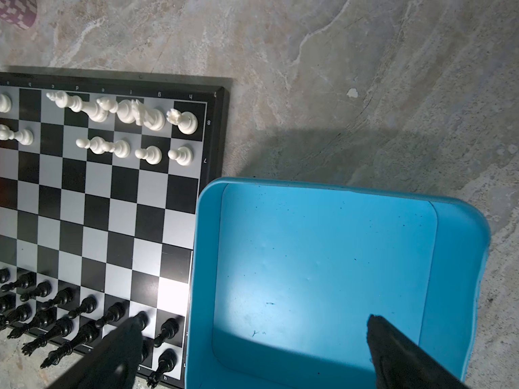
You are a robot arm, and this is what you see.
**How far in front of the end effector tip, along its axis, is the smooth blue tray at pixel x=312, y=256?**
About 0.100 m

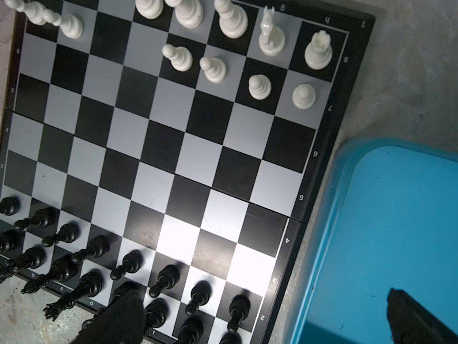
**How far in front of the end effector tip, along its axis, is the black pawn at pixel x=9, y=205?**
About 0.118 m

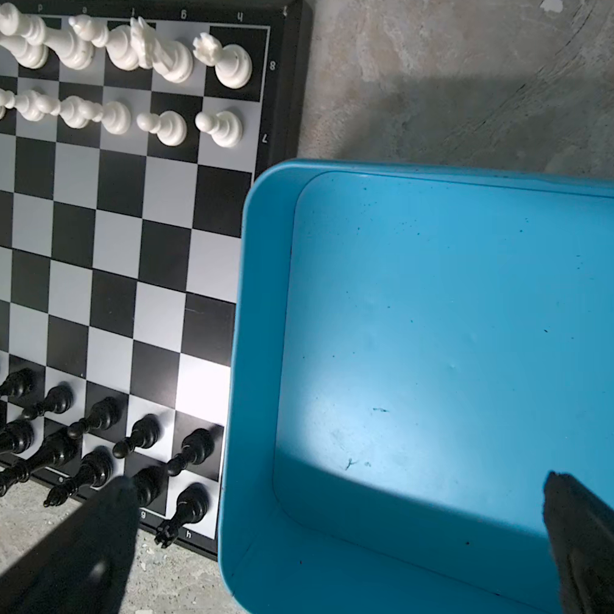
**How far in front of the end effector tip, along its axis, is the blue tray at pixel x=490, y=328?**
About 0.096 m

